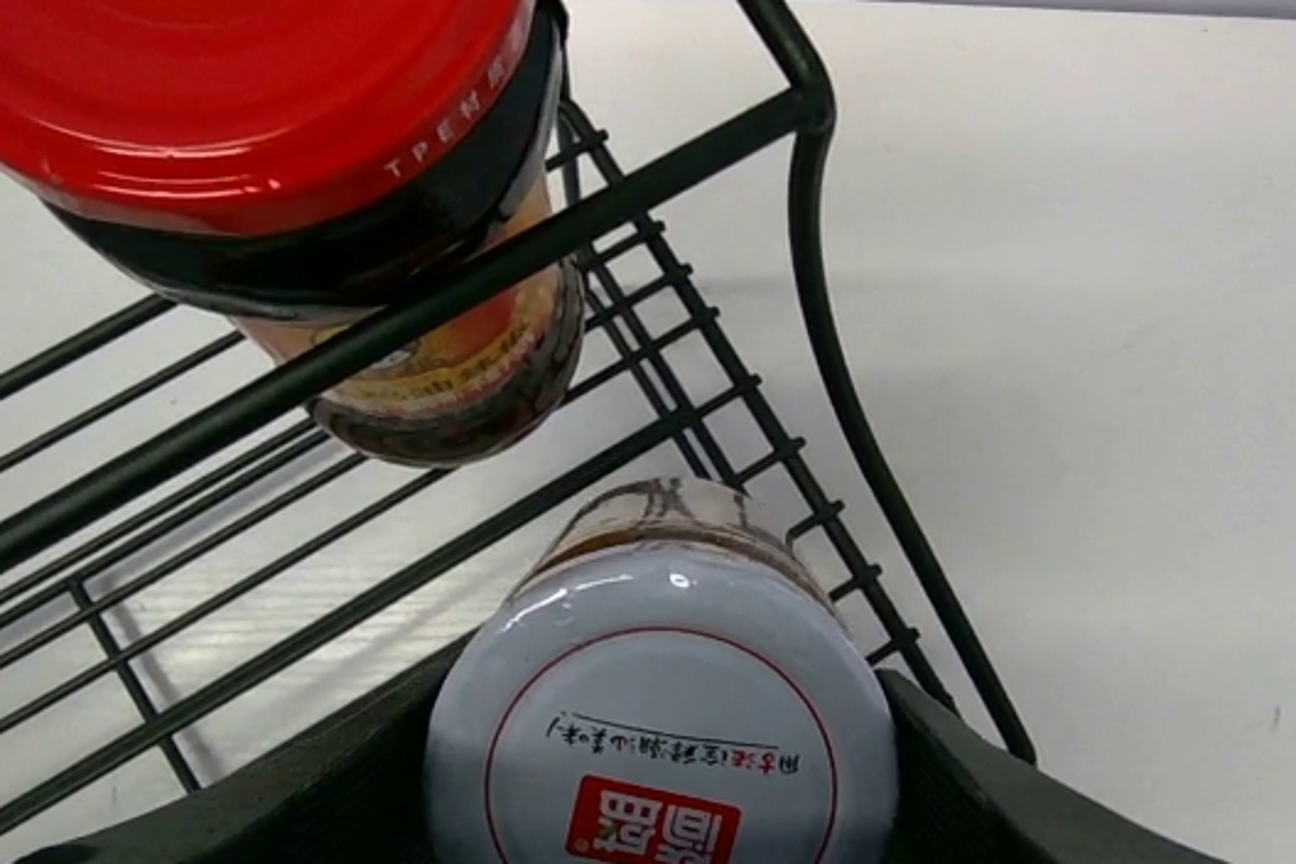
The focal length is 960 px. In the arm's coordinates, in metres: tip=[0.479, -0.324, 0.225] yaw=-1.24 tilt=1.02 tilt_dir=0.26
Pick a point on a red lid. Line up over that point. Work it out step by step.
Red lid: pixel (229, 74)
Spot straight below the gripper: (665, 682)
Offset right in the image ≈ -0.045 m
Offset up in the image ≈ 0.054 m
Image right, in the arm's axes = (cos(yaw), sin(yaw)) = (cos(-1.24), sin(-1.24)) = (0.325, -0.946)
Image up, in the arm's axes = (-sin(yaw), cos(yaw)) = (0.946, 0.325)
Move = offset right × image right + offset up × image up = -0.045 × (0.325, -0.946) + 0.054 × (0.946, 0.325) = (0.036, 0.060) m
Target = tip + move = (0.479, -0.324) + (0.036, 0.060) = (0.515, -0.264) m
Distance to move = √(0.036² + 0.060²) = 0.070 m
Lined up already (within 0.02 m)? 0.070 ≥ 0.02, so no
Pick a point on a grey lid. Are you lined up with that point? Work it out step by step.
Grey lid: pixel (661, 759)
Spot straight below the gripper: (665, 682)
Offset right in the image ≈ -0.002 m
Offset up in the image ≈ -0.010 m
Image right, in the arm's axes = (cos(yaw), sin(yaw)) = (cos(-1.24), sin(-1.24)) = (0.325, -0.946)
Image up, in the arm's axes = (-sin(yaw), cos(yaw)) = (0.946, 0.325)
Move = offset right × image right + offset up × image up = -0.002 × (0.325, -0.946) + (-0.010) × (0.946, 0.325) = (-0.010, -0.001) m
Target = tip + move = (0.479, -0.324) + (-0.010, -0.001) = (0.469, -0.325) m
Distance to move = √((-0.010)² + (-0.001)²) = 0.010 m
Lined up (within 0.02 m)? 0.010 < 0.02, so yes
